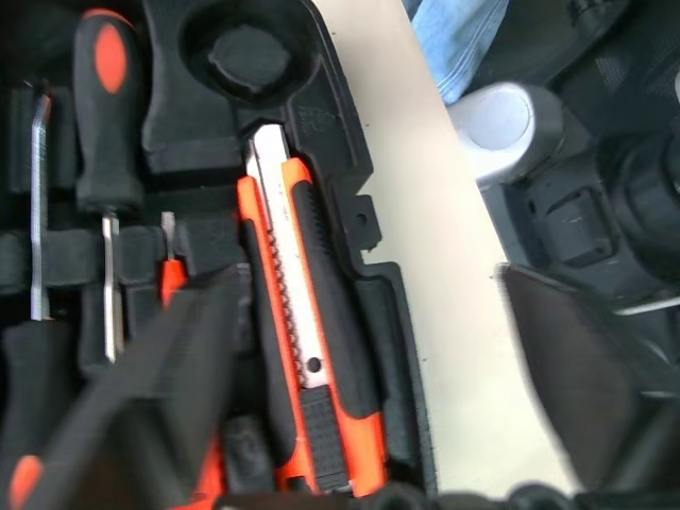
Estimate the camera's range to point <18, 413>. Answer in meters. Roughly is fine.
Approximately 0.12 m

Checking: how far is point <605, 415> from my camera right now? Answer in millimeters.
Approximately 71 mm

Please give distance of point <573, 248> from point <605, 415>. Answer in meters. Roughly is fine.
Approximately 0.30 m

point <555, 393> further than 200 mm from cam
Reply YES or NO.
NO

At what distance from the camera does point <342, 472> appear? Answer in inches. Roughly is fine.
Approximately 5 in

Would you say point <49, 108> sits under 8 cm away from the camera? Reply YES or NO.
NO

